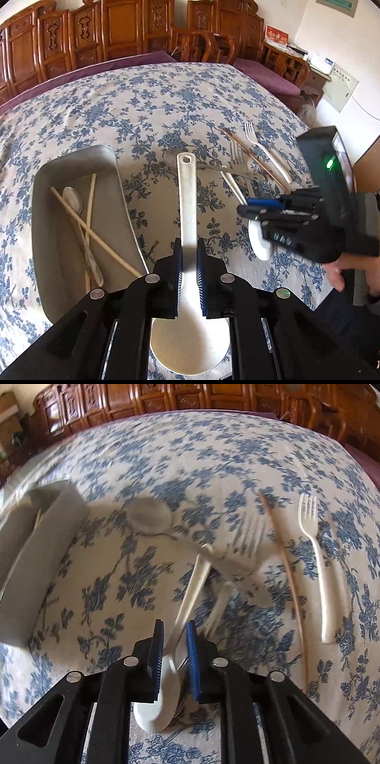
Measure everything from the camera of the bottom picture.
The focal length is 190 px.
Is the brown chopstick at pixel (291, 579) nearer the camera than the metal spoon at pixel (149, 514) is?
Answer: yes
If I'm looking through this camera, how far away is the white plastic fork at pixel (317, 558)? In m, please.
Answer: The depth is 0.14 m.
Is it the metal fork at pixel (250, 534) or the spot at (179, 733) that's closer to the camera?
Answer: The spot at (179, 733), it seems.
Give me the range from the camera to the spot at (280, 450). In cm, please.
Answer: Roughly 26 cm.
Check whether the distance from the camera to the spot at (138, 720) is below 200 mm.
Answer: yes
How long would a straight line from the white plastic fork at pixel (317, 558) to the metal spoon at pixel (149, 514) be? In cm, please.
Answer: About 18 cm.
